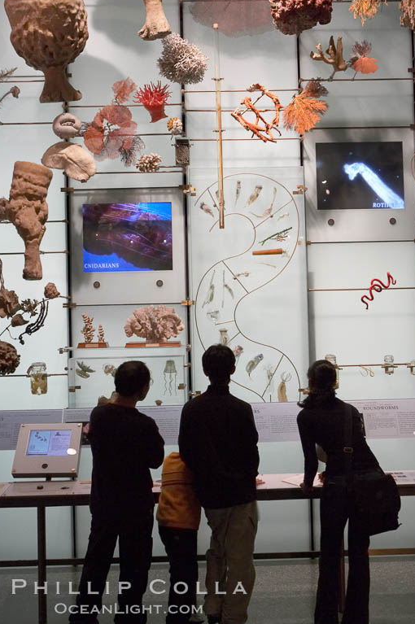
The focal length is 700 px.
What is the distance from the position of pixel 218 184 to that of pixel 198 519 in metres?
2.49

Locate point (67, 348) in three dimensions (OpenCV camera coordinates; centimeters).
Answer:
(-96, 25, 478)

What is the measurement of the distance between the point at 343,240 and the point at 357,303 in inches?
18.7

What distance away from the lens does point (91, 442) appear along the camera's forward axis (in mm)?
3261

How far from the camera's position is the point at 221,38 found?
16.7 feet

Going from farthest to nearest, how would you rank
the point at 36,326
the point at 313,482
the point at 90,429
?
the point at 36,326 > the point at 313,482 > the point at 90,429

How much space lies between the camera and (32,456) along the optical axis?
4162mm

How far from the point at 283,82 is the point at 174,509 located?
332 centimetres

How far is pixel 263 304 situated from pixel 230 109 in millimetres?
1482

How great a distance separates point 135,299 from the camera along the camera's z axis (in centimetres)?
501

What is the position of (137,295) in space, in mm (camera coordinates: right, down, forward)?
(-506, -117, 5015)

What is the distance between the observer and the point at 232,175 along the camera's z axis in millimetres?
5059

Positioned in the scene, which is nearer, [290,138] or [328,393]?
[328,393]

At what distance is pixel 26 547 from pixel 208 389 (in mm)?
2499

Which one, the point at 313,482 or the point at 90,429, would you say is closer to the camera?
the point at 90,429

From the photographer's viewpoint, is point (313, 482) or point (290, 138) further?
point (290, 138)

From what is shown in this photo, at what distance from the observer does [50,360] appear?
509cm

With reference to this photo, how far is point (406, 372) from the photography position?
5125 mm

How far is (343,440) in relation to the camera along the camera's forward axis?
328 centimetres

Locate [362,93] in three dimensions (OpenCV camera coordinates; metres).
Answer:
(1.16, -1.63, 5.18)

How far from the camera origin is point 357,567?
3292mm

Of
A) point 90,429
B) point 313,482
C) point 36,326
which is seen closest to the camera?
point 90,429

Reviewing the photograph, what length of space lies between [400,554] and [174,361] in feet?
7.13
